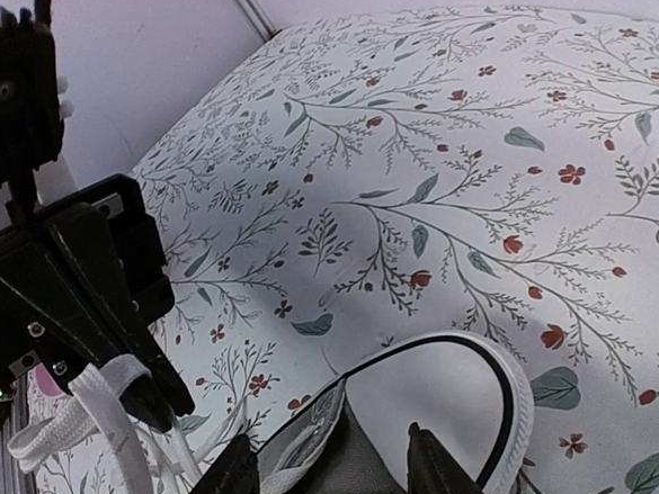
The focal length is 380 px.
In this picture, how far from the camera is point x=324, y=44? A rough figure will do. 49 centimetres
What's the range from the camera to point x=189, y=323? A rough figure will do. 27 centimetres
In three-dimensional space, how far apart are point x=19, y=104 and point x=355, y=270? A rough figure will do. 19 centimetres
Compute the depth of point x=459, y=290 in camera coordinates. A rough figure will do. 19 centimetres
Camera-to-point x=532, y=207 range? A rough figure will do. 19 centimetres
